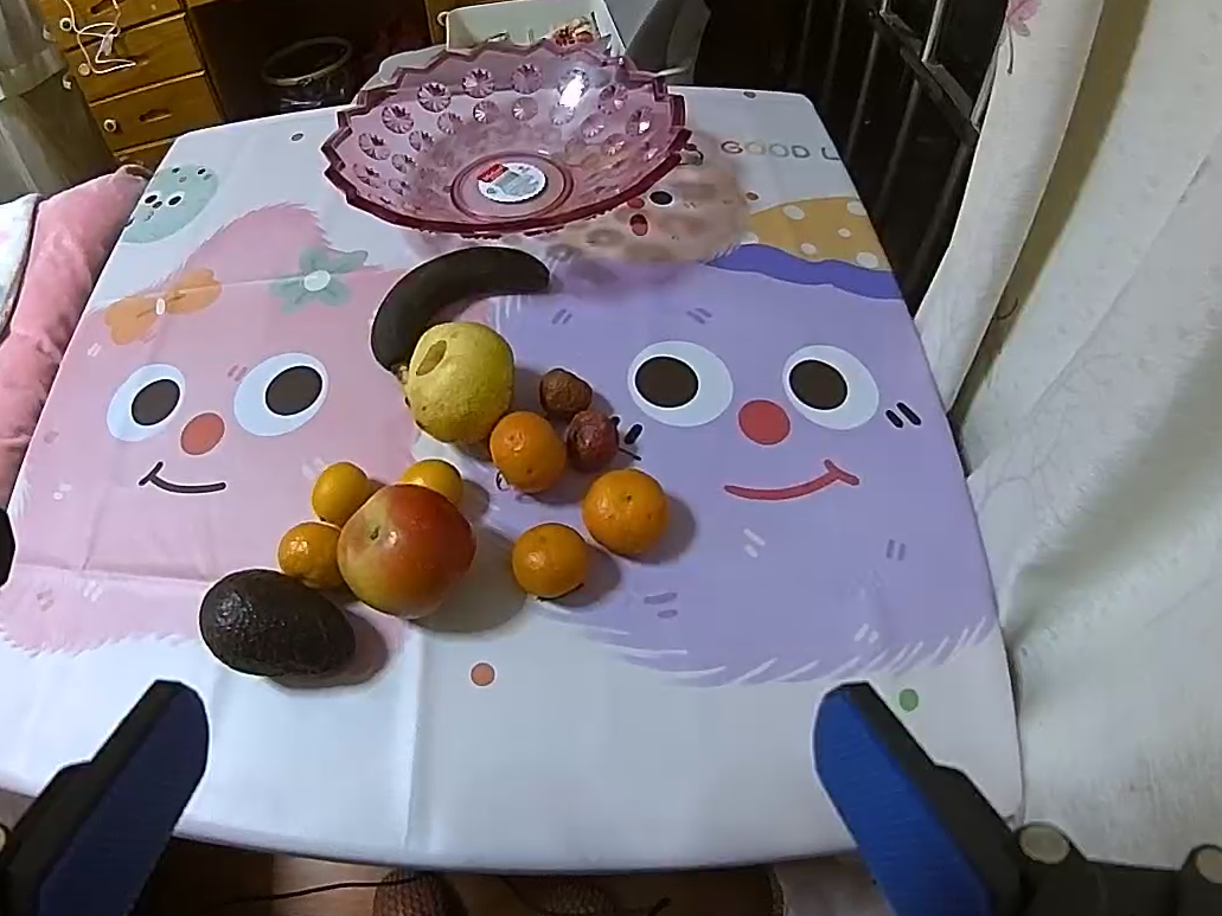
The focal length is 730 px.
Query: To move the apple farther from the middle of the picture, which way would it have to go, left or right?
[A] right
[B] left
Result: B
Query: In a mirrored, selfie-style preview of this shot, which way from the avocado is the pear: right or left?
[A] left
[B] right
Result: A
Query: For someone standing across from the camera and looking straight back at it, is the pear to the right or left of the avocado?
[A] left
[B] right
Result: A
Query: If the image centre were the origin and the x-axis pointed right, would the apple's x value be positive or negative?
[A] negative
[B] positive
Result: A
